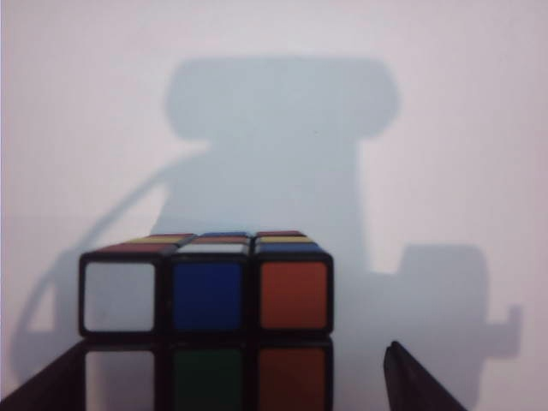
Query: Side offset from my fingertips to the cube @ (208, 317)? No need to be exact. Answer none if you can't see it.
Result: Estimate: 6 millimeters left.
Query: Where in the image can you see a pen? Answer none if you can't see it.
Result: none
